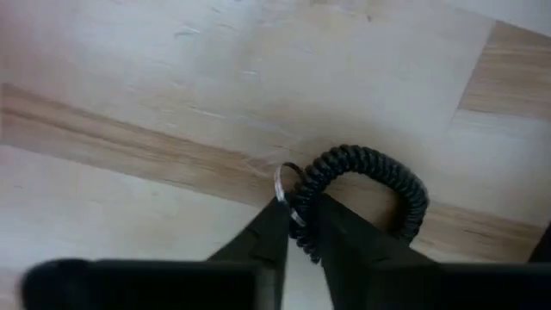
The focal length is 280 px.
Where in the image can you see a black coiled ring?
[370,184]

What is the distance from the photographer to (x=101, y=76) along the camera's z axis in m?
0.10

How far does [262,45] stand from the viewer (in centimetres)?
9.5

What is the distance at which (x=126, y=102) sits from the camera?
9.9 cm

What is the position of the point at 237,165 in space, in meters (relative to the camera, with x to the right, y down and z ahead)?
(-0.015, 0.003, 0.107)

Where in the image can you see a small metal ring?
(280, 184)

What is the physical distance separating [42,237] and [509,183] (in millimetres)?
191

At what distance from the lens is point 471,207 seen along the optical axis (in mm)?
116

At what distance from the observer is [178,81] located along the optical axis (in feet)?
0.32

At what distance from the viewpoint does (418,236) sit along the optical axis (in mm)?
119

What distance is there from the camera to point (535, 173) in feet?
0.37

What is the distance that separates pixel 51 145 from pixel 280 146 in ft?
0.28

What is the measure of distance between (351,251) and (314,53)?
0.07 metres

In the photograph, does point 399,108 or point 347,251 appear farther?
point 399,108

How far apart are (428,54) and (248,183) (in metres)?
0.08

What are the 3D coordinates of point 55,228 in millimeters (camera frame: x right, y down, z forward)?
(-89, 29, 111)

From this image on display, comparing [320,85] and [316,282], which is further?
[316,282]

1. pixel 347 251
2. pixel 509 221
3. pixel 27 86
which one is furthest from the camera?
pixel 509 221

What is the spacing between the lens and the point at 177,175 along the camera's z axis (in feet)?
0.35
